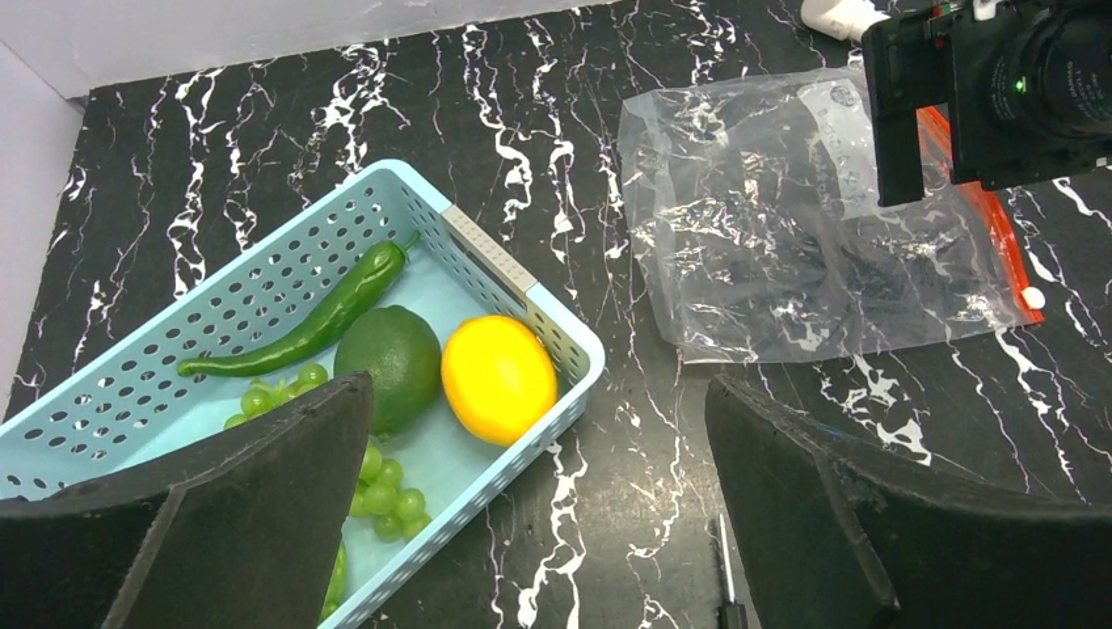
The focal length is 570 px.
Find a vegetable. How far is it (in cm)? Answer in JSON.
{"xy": [373, 275], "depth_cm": 39.7}
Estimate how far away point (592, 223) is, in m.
0.445
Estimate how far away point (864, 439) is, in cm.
36.0
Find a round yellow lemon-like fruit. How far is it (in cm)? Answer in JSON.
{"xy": [496, 366], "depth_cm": 32.9}
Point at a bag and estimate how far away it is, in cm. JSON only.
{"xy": [797, 274], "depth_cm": 41.4}
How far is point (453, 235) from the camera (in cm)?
36.9
